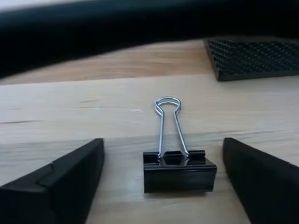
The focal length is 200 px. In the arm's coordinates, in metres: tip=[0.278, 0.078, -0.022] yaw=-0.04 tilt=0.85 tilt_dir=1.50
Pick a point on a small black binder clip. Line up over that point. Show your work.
Small black binder clip: at (180, 172)
Going straight down, the gripper lands at: (165, 149)
Gap right in the image ≈ 0.004 m
Gap up in the image ≈ -0.017 m
Image right, in the arm's axes = (cos(yaw), sin(yaw)) = (cos(-0.04), sin(-0.04)) = (0.999, -0.040)
Image up, in the arm's axes = (-sin(yaw), cos(yaw)) = (0.040, 0.999)
Move = gap right × image right + gap up × image up = 0.004 × (0.999, -0.040) + (-0.017) × (0.040, 0.999) = (0.003, -0.017) m
Goal = tip + move = (0.278, 0.078) + (0.003, -0.017) = (0.281, 0.061) m
Length of the move = √(0.003² + (-0.017)²) = 0.017 m
Lined up already (within 0.02 m)? 0.017 < 0.02, so yes
